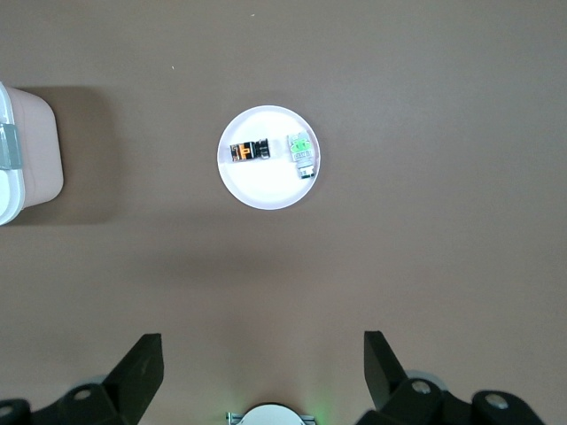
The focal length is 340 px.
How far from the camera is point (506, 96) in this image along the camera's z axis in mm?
591

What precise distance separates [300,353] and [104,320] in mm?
405

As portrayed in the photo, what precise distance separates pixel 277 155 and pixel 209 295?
11.94 inches

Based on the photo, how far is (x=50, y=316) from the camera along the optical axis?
695 mm

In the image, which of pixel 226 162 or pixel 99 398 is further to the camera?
pixel 226 162

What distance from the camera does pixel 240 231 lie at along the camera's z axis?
2.136 feet

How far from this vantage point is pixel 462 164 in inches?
24.15

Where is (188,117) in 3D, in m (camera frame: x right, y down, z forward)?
(-0.176, -0.176, 0.621)

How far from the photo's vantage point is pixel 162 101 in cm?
61.8

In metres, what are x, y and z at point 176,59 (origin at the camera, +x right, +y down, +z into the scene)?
(-0.193, -0.274, 0.605)

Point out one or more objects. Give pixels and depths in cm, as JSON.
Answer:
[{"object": "pink plate", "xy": [267, 190], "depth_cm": 63.3}]

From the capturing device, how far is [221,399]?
28.02 inches

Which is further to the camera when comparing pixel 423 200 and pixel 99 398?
pixel 423 200

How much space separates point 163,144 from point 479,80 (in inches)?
22.55

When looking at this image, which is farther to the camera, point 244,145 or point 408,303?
point 408,303

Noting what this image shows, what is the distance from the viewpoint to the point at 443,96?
59.6cm

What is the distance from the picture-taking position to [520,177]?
0.613m

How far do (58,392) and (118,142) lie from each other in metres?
0.552
